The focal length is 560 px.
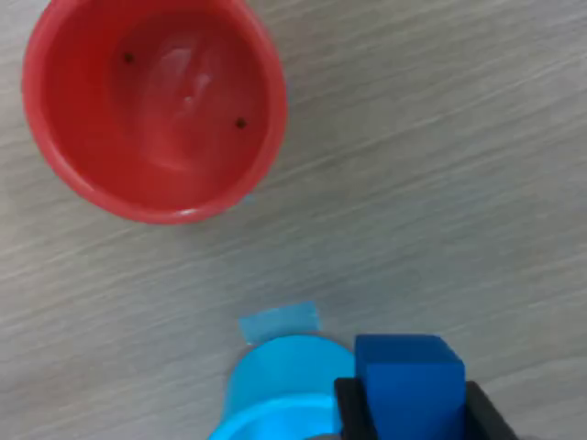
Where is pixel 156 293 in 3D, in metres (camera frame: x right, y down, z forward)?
(-0.074, 0.039, 0.306)

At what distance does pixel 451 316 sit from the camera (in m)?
0.313

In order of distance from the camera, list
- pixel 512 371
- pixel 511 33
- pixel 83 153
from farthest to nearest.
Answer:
pixel 512 371 → pixel 511 33 → pixel 83 153

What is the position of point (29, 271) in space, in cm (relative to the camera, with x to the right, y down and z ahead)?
(-14.0, 2.7, 30.1)

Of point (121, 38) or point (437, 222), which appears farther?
point (437, 222)

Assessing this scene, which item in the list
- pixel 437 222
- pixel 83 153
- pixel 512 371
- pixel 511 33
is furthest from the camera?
pixel 512 371

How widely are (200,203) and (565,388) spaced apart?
0.806ft

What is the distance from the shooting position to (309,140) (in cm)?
28.4

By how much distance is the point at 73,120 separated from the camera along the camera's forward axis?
228mm

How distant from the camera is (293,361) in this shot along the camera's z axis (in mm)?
277

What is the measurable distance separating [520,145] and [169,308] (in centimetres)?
20.4

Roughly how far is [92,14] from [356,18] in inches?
4.72

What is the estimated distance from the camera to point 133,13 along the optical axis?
24.6 cm

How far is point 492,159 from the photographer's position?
0.289 m

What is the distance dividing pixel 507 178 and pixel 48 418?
0.289 meters

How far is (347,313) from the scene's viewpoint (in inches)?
12.27

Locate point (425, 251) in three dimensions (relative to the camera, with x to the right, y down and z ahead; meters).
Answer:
(0.071, 0.016, 0.302)

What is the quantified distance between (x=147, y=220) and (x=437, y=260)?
162mm

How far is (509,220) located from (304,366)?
133mm

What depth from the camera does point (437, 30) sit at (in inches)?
10.64

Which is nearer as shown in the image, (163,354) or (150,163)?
(150,163)

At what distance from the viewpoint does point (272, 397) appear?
0.791 ft
